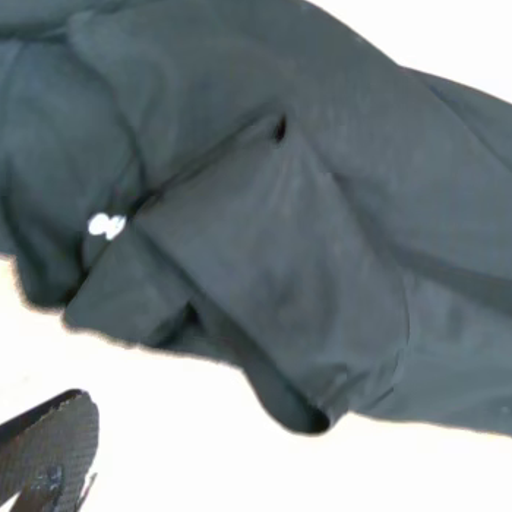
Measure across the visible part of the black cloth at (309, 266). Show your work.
True size ≈ 19.5 cm
Endpoints: (253, 386), (404, 69)
Size in pixels = √((404 − 253)² + (386 − 69)²) = 351 px
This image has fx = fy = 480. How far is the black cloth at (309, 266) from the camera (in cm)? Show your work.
Depth = focal length × true size ÷ size in pixels = 480 × 19.5 ÷ 351 = 26.7 cm
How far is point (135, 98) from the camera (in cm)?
23.9
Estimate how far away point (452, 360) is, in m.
0.292
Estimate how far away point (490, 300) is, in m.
0.294
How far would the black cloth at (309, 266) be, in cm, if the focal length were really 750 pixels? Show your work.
Depth = focal length × true size ÷ size in pixels = 750 × 19.5 ÷ 351 = 41.7 cm
